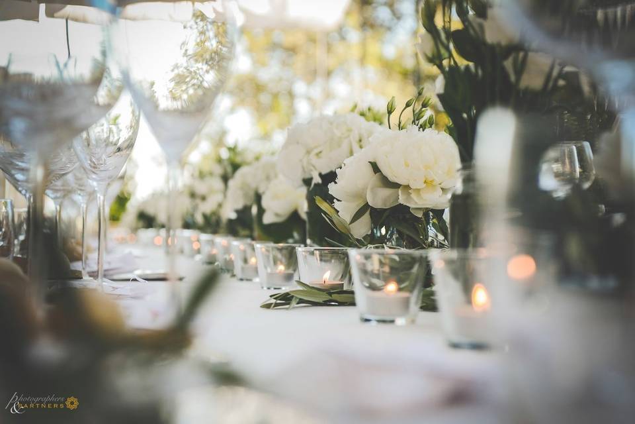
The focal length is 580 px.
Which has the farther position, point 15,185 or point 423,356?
point 15,185

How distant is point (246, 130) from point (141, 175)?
433cm

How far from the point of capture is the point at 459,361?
0.40 meters

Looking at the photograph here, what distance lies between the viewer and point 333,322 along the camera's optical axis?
0.59m

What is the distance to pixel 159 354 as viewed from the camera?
0.28 metres

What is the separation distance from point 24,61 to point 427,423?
0.48m

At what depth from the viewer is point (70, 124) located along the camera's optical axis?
1.78ft

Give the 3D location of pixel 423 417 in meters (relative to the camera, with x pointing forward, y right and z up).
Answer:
(0.34, 0.06, -0.12)

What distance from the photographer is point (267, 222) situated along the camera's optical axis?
1546 mm

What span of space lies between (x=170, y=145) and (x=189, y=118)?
0.11 ft

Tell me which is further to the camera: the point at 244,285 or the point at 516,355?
the point at 244,285

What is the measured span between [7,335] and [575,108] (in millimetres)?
712

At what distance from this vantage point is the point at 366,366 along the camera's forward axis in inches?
15.8

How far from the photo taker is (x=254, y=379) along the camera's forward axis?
30 cm

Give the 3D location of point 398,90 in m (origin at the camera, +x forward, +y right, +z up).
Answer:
(9.80, 1.36, 2.04)

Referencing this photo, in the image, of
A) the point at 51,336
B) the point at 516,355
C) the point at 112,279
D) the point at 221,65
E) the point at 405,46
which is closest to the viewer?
the point at 51,336

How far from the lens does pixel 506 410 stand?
32cm

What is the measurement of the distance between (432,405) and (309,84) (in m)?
10.5

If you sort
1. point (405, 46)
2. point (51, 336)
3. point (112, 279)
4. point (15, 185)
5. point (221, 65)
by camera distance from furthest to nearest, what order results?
1. point (405, 46)
2. point (112, 279)
3. point (15, 185)
4. point (221, 65)
5. point (51, 336)

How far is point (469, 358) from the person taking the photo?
40cm

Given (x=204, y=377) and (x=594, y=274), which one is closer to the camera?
(x=204, y=377)

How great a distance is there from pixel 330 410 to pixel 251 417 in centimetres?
5

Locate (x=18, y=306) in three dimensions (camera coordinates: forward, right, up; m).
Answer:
(0.32, -0.16, -0.05)
